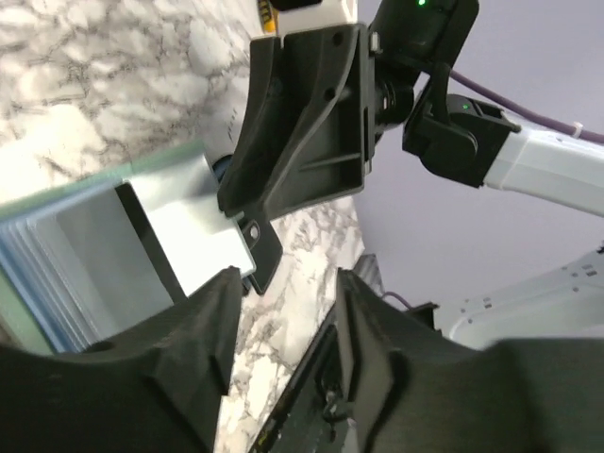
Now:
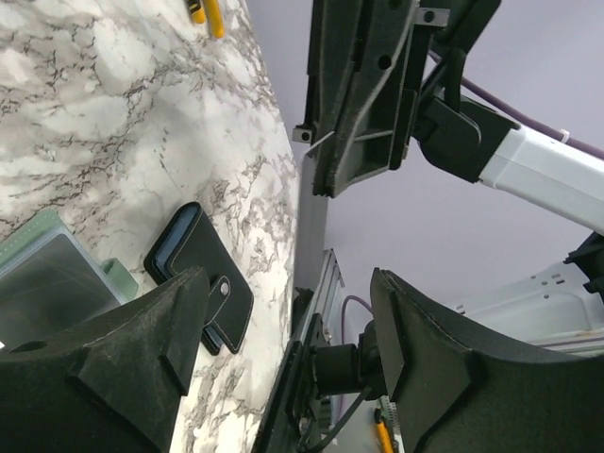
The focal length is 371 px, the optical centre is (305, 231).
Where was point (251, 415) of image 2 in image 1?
[283, 366]
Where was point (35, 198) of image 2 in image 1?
[139, 134]
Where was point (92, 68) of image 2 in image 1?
[186, 53]
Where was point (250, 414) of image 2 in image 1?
[282, 365]
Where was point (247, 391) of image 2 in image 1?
[282, 344]
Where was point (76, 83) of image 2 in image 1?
[174, 61]
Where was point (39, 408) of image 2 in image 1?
on the gripper
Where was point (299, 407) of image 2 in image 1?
[328, 379]
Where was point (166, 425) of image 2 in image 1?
on the gripper
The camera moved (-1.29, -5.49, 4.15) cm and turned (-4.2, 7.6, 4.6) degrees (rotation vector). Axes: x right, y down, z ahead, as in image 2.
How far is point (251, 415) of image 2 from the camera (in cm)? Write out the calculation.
In image 1: (283, 366)
Lens distortion: small
With the camera's turn undone = (283, 366) rotated by (4.2, -7.6, -4.6) degrees = (244, 341)
Disparity in y = 341 − 415 = -74 px
Pixels from centre = 341 − 231 = 110 px
Depth = (focal length × move down − pixels from centre × move ahead) ÷ disparity = (371 × (-5.49) − 110 × 4.15) ÷ (-74) = (-2036.79 − 456.5) ÷ (-74) = -2493.29 ÷ (-74) = 33.7 cm
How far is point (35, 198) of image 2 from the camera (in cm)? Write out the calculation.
In image 1: (139, 134)
Lens distortion: small
With the camera's turn undone = (139, 134) rotated by (4.2, -7.6, -4.6) degrees = (62, 113)
Disparity in y = 113 − 198 = -85 px
Pixels from centre = 113 − 231 = -118 px
Depth = (focal length × move down − pixels from centre × move ahead) ÷ disparity = (371 × (-5.49) − (-118) × 4.15) ÷ (-85) = (-2036.79 − (-489.7)) ÷ (-85) = -1547.09 ÷ (-85) = 18.2 cm
